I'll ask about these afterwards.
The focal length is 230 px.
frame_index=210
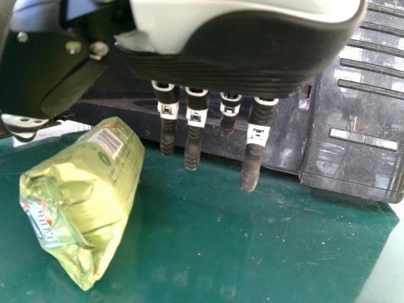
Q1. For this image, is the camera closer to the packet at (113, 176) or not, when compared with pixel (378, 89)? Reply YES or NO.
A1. YES

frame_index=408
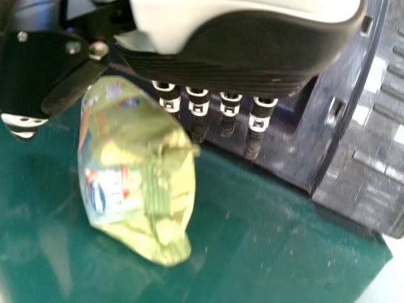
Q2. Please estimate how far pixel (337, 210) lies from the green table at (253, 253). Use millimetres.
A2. 100

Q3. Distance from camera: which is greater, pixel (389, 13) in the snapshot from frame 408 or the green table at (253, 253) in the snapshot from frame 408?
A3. pixel (389, 13) in the snapshot from frame 408

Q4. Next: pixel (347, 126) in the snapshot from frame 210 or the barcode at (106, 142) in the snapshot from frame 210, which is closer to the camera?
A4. barcode at (106, 142) in the snapshot from frame 210

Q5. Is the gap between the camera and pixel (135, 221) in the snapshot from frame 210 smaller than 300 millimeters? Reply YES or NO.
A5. YES

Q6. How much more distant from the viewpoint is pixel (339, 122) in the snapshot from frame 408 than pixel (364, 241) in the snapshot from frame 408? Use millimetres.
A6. 27

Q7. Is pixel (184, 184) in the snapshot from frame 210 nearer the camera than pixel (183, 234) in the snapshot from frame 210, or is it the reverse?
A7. pixel (183, 234) in the snapshot from frame 210

